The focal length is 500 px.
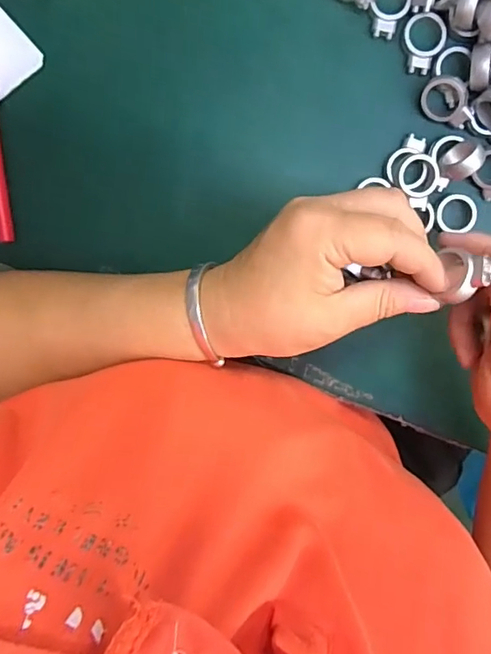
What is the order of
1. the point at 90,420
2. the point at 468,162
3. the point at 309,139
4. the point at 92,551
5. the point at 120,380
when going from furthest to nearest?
the point at 309,139 → the point at 468,162 → the point at 120,380 → the point at 90,420 → the point at 92,551

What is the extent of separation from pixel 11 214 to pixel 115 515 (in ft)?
0.77

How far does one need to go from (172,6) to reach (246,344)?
8.65 inches

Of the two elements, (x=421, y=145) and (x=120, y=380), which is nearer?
(x=120, y=380)

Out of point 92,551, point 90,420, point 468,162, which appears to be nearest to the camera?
point 92,551

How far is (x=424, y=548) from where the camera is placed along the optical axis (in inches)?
9.44

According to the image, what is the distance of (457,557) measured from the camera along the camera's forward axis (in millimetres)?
244

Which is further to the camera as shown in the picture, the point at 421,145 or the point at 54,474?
the point at 421,145

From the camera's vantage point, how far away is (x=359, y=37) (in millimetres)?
288

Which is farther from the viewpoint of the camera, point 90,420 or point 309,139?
point 309,139

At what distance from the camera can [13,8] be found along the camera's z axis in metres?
0.30

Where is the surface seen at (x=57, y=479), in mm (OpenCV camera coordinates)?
(-60, 49, 175)

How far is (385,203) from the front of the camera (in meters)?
0.22

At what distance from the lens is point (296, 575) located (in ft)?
0.67

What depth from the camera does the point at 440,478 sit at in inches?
17.57

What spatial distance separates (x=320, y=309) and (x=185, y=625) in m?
0.13

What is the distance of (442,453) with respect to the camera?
0.47 meters

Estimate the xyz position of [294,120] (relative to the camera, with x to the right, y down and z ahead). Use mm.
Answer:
(33, -132, 307)

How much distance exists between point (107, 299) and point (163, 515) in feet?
0.38

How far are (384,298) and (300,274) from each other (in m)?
0.05

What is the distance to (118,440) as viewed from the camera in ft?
0.65

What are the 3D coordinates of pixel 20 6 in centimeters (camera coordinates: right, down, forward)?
(-13.4, -19.5, 30.4)

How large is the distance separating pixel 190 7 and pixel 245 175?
0.11 m
